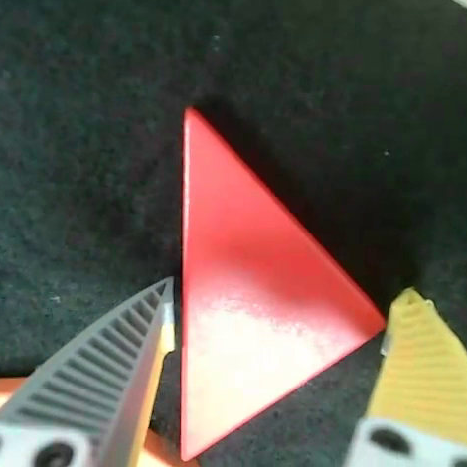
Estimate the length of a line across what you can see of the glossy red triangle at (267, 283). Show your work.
True span ~ 3.9 cm
Opposite edges: (182, 283), (354, 283)
Span in pixels = 354 - 182 = 172 px
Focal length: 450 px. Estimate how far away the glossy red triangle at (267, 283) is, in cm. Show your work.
Distance from the camera = focal length * true span / span in pixels = 450 * 3.9 / 172 = 10.2 cm
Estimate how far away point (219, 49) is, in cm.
8.9
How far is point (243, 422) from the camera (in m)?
0.118
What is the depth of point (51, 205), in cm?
10.7
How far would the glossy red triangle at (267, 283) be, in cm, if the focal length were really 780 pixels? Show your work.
Distance from the camera = focal length * true span / span in pixels = 780 * 3.9 / 172 = 17.7 cm
